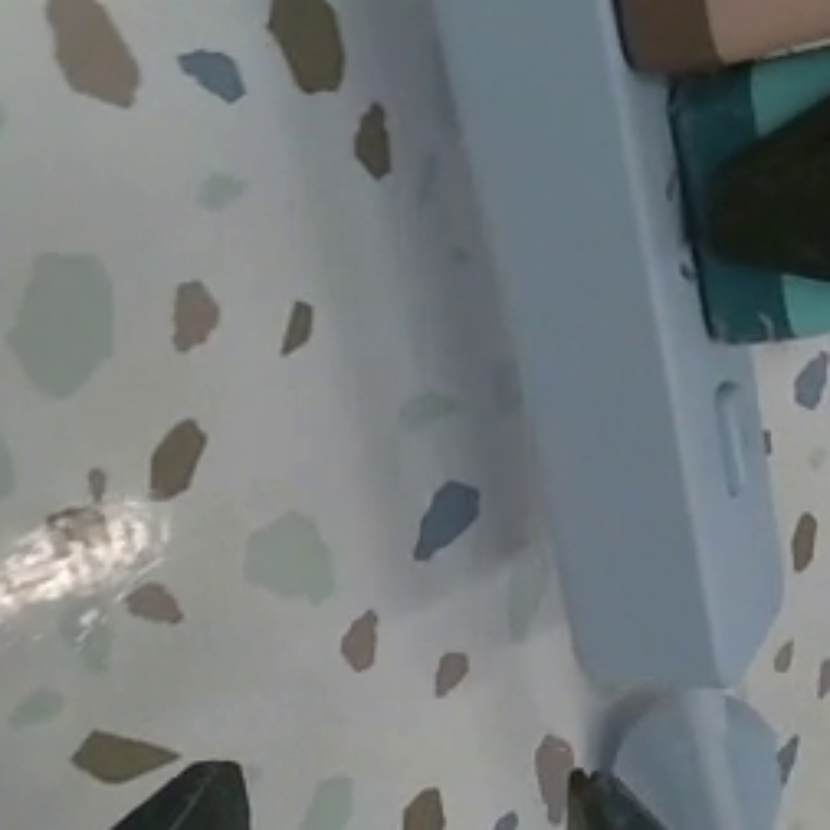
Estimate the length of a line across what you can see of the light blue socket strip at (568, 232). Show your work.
Physical size: about 2.9 cm
Opposite edges: (491, 249), (680, 208)
Size in the image = sqrt((680 - 491)^2 + (249 - 208)^2) = 193 px
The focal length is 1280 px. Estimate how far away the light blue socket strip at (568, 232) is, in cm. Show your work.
Depth = focal length * physical size / size in the image = 1280 * 2.9 / 193 = 19.2 cm
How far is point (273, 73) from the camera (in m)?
0.21
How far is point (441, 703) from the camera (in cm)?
25.0
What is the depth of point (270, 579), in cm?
21.7
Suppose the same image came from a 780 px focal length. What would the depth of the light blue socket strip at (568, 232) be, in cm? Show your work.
Depth = focal length * physical size / size in the image = 780 * 2.9 / 193 = 11.7 cm
